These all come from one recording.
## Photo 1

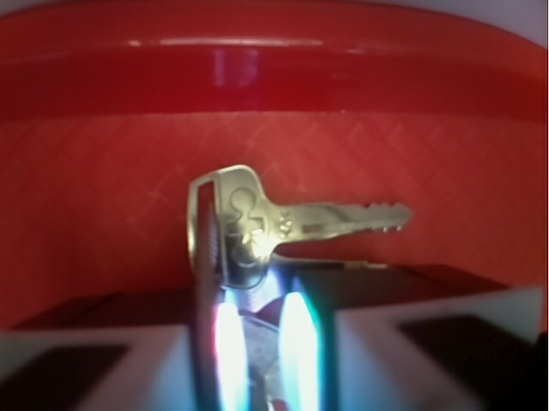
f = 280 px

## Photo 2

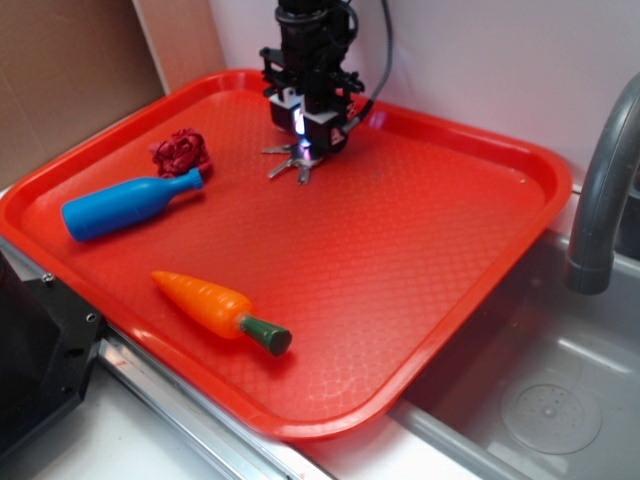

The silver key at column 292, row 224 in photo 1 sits 66 mm from the camera.
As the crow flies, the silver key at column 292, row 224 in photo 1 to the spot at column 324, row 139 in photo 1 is 22 mm.
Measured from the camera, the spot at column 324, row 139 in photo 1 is 69 mm away.
